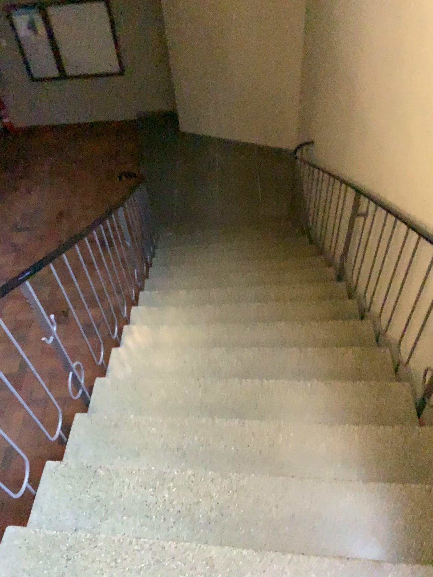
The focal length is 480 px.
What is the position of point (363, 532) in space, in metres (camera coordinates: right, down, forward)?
(0.51, 0.86, 1.65)

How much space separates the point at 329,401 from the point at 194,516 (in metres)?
0.91

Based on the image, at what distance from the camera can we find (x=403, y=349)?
99.7 inches

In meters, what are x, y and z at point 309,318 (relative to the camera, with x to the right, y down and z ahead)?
(0.62, 0.23, 3.17)

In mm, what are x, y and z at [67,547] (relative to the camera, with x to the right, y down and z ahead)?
(-483, 867, 1568)

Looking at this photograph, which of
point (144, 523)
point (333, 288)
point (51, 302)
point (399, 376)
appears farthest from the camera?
point (333, 288)

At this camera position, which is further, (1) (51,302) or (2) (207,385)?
(2) (207,385)

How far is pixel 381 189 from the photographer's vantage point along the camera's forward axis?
299cm

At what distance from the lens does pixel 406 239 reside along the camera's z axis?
254 centimetres

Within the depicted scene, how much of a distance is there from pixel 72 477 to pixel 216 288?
2133 mm

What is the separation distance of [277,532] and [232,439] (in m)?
0.48

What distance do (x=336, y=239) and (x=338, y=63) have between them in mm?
1435

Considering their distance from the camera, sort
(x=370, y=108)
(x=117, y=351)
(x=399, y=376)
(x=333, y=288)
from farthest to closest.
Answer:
(x=333, y=288) → (x=370, y=108) → (x=117, y=351) → (x=399, y=376)

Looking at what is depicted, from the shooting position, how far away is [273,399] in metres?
2.36

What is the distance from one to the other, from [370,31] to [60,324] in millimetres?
2563

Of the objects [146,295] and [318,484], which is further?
[146,295]

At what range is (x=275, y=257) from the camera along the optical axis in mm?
4402

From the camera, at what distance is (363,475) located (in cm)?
184

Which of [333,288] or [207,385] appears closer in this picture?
[207,385]

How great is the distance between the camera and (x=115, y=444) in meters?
2.10

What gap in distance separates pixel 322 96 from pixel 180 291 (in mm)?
2423

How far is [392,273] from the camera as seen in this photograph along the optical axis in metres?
2.78

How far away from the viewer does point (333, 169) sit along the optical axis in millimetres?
4281
